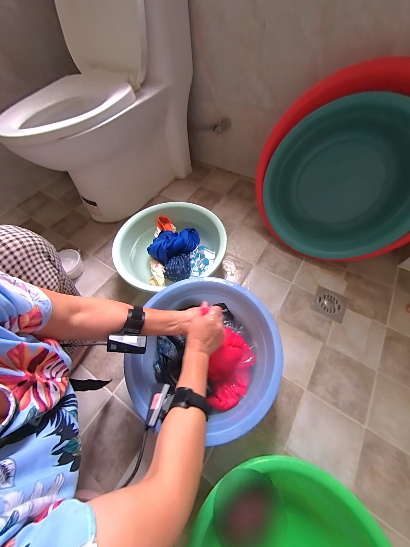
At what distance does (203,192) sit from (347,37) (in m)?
0.654

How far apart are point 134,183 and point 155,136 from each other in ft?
0.695

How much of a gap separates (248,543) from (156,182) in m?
1.172

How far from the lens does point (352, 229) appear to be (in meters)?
0.764

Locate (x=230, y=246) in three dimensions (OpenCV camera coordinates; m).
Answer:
(0.105, -0.108, 0.830)

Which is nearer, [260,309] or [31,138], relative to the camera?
[260,309]

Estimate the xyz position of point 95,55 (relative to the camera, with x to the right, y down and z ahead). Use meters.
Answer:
(-0.545, -1.082, 1.012)

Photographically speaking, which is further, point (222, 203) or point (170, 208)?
point (222, 203)

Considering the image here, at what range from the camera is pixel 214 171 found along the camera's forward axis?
109.2 cm

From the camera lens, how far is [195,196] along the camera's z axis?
1002 millimetres

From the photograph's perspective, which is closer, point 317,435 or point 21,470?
point 21,470

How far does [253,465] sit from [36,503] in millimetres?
379

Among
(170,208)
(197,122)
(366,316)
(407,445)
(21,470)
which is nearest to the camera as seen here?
(21,470)

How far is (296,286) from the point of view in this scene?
72.4 cm

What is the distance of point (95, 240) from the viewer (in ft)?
2.933

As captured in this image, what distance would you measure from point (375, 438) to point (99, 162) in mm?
1169

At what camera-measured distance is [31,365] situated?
10.69 inches

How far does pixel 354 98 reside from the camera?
0.549 m

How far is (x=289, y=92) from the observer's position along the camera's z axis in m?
0.741

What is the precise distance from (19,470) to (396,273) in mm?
1017

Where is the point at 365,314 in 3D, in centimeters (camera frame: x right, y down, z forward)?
(51.6, 13.2, 65.7)

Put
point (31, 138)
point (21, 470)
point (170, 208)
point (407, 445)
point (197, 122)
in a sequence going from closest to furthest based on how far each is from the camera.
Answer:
point (21, 470), point (407, 445), point (31, 138), point (170, 208), point (197, 122)

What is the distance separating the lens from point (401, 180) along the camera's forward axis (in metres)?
0.647
